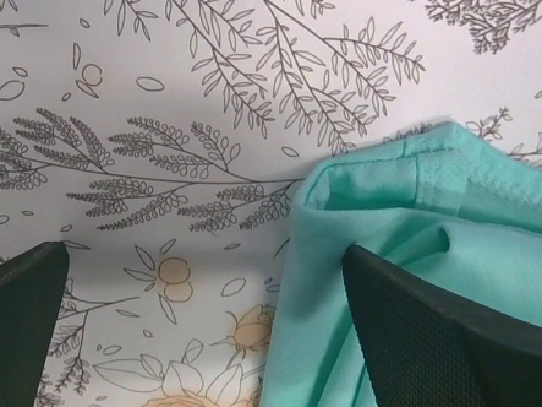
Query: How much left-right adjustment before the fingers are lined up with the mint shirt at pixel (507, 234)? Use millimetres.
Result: 88 millimetres to the right
